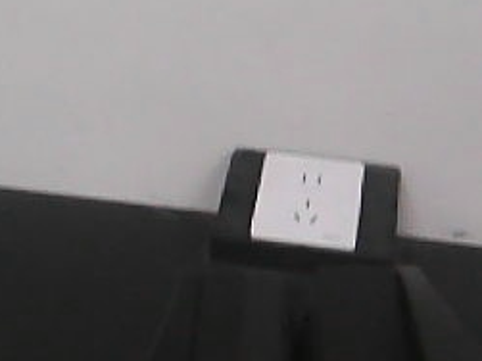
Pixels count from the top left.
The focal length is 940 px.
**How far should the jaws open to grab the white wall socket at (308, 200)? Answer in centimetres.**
Around 9 cm.

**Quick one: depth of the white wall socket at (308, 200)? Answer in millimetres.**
Around 775 mm.

